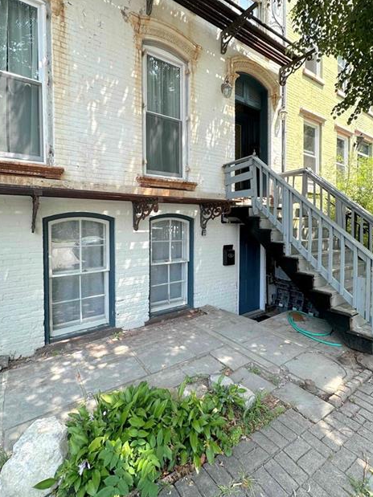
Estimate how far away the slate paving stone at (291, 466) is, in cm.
212.1
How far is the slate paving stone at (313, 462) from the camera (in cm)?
218.6
